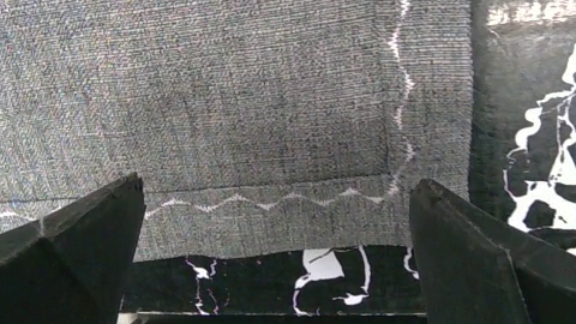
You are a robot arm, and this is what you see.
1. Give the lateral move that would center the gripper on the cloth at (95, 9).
Something like 5.3 centimeters to the left.
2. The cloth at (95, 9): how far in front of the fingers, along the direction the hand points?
4.7 centimeters or so.
